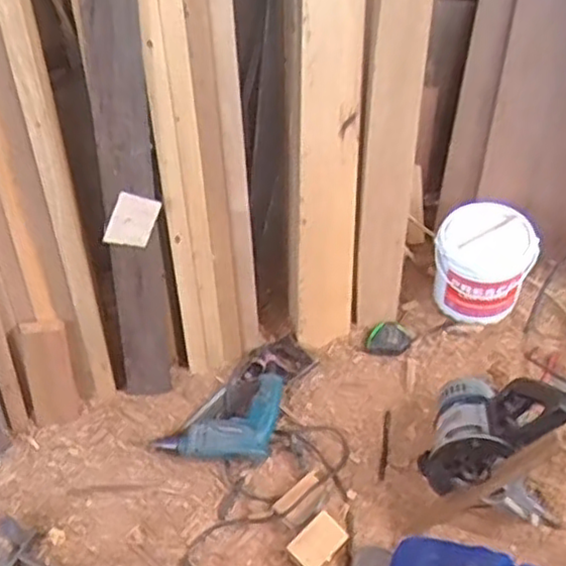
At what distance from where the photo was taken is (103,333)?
1.33 metres

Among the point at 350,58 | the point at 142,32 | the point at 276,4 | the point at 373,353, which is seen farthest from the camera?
the point at 373,353

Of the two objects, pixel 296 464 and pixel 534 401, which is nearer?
pixel 534 401

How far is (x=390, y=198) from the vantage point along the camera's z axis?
1.38 m

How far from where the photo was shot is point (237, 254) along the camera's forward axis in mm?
1337

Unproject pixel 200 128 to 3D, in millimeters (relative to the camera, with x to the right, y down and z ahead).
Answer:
(-135, -251, 1158)

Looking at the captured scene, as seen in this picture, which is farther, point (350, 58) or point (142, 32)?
point (350, 58)

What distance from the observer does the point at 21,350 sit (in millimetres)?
1276

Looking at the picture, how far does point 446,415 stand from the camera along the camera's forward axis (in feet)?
4.23

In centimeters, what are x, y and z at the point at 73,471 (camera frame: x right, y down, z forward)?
(-39.7, 35.8, 132.8)

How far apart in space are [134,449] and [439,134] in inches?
35.46

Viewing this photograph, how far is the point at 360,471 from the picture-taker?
1.34m

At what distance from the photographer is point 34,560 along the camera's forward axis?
3.911ft

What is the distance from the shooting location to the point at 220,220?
127.3cm

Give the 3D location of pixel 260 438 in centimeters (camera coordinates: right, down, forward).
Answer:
(-4.2, 28.7, 132.2)

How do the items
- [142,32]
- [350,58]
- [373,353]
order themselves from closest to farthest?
[142,32]
[350,58]
[373,353]

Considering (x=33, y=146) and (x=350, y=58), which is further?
(x=350, y=58)

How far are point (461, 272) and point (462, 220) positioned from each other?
10.2 cm

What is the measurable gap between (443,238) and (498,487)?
1.607 feet

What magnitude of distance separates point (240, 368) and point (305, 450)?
20.7 centimetres

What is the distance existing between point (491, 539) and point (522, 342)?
1.342ft

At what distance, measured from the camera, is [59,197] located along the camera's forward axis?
1.14 m

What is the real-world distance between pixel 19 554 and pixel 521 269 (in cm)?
106.8
